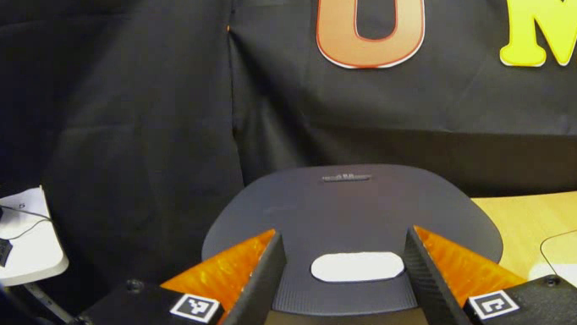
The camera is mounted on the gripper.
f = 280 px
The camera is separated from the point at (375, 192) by 21.3 cm.
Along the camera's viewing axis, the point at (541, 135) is 37.7 cm out.
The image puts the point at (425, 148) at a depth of 53.9 cm.
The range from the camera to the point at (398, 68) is 52.0 cm.
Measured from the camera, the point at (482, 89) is 42.9 cm away.
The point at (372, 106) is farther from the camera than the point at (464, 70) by 12.9 cm.
